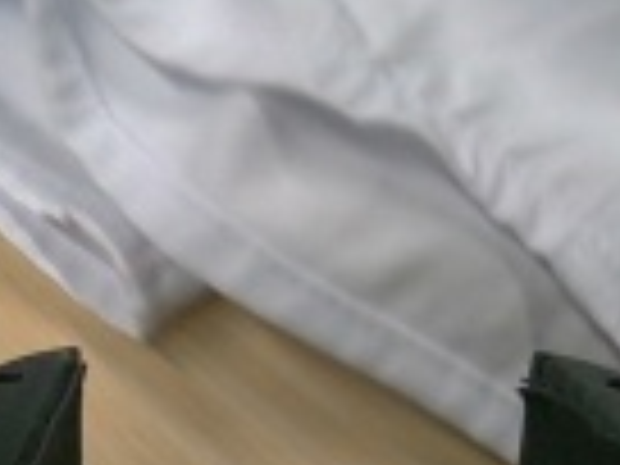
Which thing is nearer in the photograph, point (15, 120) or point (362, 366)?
point (362, 366)

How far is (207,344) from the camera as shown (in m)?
0.141

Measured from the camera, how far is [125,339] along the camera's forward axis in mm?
142

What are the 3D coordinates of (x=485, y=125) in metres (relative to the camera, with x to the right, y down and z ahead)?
(0.022, -0.013, 0.132)

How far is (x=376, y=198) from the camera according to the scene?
0.423ft

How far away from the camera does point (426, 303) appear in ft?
0.409

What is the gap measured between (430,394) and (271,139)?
39mm

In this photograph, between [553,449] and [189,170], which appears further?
[189,170]

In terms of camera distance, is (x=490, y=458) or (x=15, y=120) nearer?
(x=490, y=458)

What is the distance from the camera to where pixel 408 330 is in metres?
0.121

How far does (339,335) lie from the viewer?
125mm

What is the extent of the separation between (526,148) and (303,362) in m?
0.041

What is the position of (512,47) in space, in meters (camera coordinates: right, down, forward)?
(0.026, -0.024, 0.139)

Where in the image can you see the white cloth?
[426, 56]

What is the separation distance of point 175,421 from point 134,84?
0.048m

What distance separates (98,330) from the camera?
0.143 meters

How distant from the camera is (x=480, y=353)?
12.4 cm
